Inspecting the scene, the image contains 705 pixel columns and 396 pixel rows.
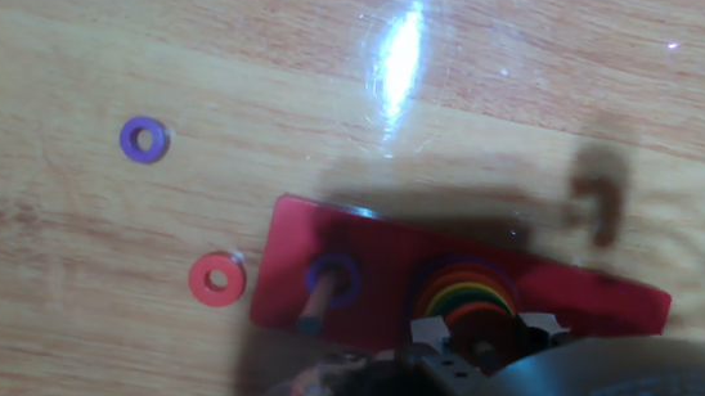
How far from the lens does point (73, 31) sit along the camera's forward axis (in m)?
0.260

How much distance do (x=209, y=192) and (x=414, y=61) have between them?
0.109 metres

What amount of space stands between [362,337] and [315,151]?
0.087m

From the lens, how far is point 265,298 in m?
0.264

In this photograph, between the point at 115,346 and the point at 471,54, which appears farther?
the point at 115,346

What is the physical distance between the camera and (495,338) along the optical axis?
191 millimetres

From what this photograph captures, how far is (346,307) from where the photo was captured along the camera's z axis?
0.263 metres

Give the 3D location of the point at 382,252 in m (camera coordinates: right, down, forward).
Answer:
(0.014, 0.024, 0.259)

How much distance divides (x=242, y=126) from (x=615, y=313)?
186mm

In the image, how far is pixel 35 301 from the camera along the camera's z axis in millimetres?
275

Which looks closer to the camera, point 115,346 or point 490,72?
point 490,72

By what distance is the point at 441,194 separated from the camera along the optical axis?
26.0cm

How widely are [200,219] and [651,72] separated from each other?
0.210m

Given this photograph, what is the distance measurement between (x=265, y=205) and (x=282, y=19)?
81 millimetres

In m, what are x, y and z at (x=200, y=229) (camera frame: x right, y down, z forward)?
(-0.069, 0.014, 0.267)

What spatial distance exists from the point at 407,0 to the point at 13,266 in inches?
8.40

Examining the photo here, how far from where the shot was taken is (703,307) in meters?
0.261

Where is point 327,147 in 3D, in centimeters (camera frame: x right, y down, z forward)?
(-1.1, -2.3, 26.0)

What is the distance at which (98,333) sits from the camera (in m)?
0.275

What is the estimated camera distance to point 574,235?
260 millimetres
